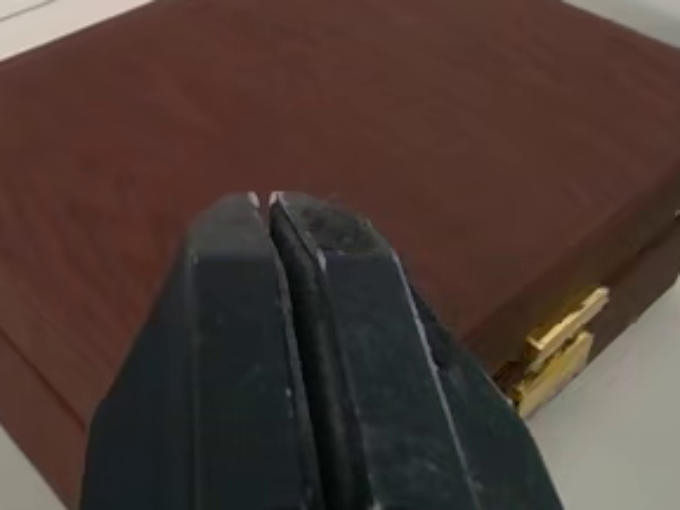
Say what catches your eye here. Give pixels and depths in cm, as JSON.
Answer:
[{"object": "box", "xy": [324, 109], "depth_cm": 26.9}]

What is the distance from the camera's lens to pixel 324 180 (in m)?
0.25

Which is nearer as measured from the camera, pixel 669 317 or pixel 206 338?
pixel 206 338

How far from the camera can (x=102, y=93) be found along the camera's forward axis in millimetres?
265

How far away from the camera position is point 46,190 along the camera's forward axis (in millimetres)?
235

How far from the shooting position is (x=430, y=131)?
26.7 centimetres

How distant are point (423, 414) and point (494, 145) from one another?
0.679ft

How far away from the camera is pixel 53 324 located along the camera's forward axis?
0.21m

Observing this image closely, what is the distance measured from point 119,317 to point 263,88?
9.5 centimetres

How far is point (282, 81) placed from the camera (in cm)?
27.7

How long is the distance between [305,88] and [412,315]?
210mm

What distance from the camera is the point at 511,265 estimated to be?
235 mm

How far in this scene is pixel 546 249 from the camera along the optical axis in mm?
241

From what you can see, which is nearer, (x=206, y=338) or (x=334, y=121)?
(x=206, y=338)

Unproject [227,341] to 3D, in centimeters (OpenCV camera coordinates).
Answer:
(-0.8, 0.6, 6.7)

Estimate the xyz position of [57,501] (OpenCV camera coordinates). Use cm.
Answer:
(-8.0, 7.0, 26.4)

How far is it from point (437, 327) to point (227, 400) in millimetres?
19

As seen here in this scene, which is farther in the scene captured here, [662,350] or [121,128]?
[662,350]
